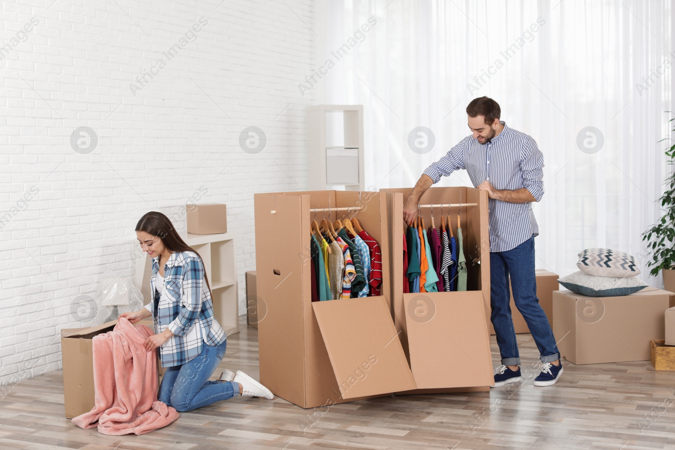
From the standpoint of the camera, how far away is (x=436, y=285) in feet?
10.9

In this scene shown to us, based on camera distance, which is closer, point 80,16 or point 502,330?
point 502,330

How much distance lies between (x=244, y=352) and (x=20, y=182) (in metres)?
1.77

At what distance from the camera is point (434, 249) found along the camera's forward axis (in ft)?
10.9

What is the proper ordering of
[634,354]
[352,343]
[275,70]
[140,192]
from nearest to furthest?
[352,343]
[634,354]
[140,192]
[275,70]

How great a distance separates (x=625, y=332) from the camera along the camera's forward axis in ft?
12.3

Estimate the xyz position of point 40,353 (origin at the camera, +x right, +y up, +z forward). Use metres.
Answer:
(-1.86, -0.80, 3.86)

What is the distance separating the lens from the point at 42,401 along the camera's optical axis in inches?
131

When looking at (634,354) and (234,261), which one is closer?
(634,354)

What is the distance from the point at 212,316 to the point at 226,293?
173 cm

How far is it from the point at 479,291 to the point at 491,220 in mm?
415

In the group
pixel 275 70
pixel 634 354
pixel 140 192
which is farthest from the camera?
pixel 275 70

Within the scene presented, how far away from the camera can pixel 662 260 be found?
4.79 meters

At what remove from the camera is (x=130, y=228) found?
443 centimetres

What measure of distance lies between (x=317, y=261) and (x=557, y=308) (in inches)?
69.4

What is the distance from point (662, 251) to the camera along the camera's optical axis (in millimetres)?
4750

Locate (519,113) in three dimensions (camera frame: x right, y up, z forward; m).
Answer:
(1.60, 0.98, 5.41)

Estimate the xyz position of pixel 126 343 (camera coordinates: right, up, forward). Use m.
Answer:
(-1.02, -0.57, 2.98)

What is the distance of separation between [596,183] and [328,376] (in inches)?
131

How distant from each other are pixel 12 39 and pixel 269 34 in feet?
8.32

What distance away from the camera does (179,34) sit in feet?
15.8

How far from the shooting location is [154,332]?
327 centimetres

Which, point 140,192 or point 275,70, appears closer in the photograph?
point 140,192
